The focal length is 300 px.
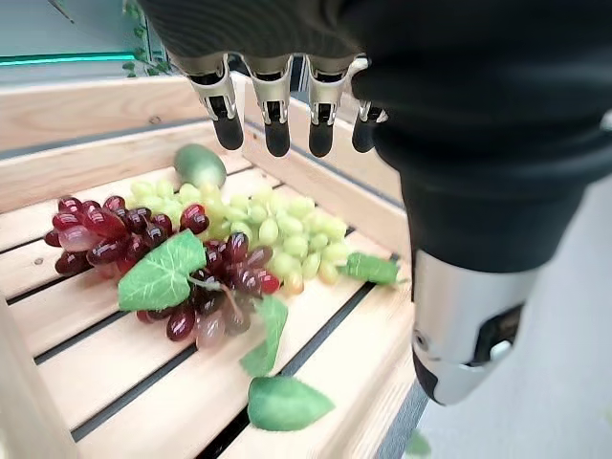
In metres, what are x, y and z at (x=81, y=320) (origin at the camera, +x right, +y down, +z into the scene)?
(-0.185, 0.060, 0.241)

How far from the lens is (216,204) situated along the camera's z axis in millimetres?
304

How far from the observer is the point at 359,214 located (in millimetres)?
369

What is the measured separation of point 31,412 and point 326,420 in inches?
7.08

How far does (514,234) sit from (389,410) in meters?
0.160

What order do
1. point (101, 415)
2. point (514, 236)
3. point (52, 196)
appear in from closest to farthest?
1. point (514, 236)
2. point (101, 415)
3. point (52, 196)

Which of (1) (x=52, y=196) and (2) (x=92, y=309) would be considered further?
(1) (x=52, y=196)

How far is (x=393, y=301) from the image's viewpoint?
30.7 cm

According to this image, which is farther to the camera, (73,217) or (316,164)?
(316,164)

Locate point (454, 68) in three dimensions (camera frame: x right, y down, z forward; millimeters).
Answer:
(22, -28, 47)

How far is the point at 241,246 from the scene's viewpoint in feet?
0.821

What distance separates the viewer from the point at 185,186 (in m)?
0.337

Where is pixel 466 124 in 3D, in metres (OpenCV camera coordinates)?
(0.026, -0.020, 0.051)

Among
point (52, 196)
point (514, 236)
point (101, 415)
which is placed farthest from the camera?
point (52, 196)

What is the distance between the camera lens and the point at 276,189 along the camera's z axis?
0.431 metres

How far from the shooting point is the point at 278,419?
0.208m

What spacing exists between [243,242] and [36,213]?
0.231m

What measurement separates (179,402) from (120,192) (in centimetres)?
26.0

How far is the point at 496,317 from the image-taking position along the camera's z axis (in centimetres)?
7.4

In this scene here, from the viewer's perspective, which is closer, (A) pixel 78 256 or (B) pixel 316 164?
(A) pixel 78 256

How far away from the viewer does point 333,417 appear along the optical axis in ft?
0.729

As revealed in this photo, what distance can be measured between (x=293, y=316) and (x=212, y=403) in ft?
0.313

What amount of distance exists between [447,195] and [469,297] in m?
0.028
